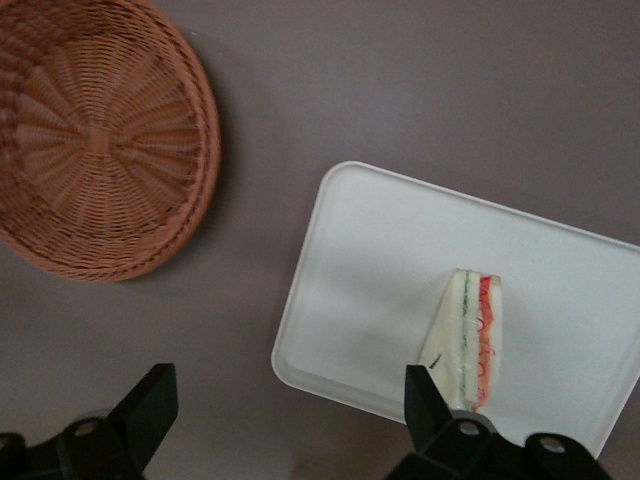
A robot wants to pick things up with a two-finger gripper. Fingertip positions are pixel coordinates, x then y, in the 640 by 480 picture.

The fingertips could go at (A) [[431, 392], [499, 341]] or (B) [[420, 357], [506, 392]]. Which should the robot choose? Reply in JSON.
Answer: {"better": "B", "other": "slips"}

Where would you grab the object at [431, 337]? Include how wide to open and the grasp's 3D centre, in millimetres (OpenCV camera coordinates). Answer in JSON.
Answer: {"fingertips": [[435, 386], [508, 362]], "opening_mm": 73, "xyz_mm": [144, 126, 375]}

